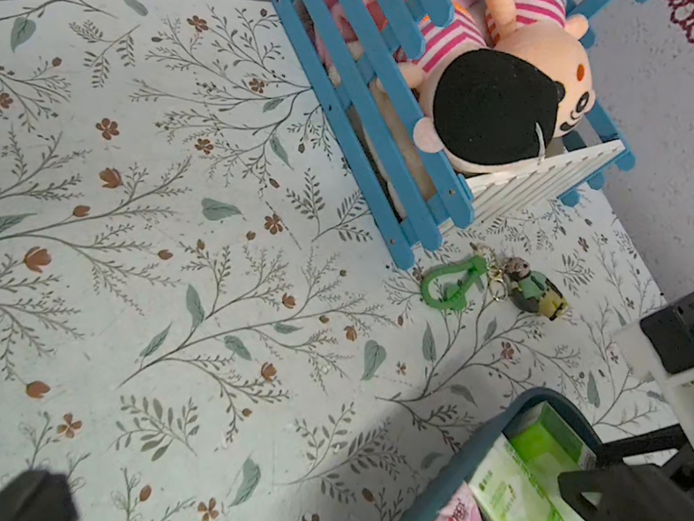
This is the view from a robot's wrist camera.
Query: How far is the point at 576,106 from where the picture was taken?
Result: It's 21.9in away.
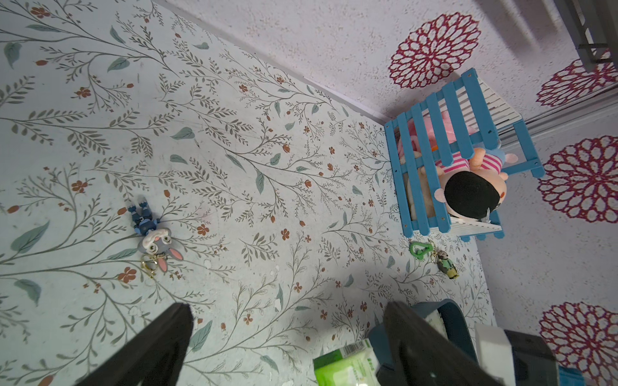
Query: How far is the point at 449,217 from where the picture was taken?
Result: It's 17.7in away.
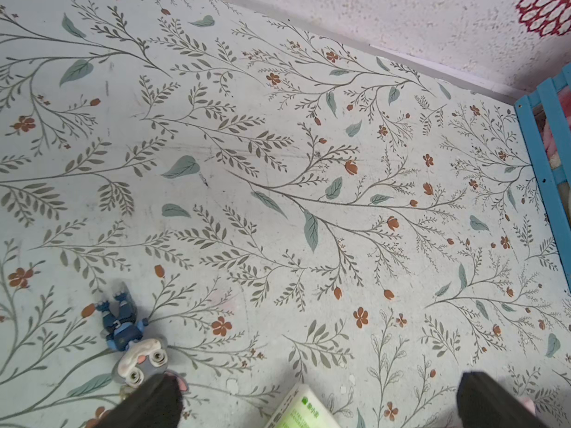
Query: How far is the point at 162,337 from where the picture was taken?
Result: It's 10.0in away.
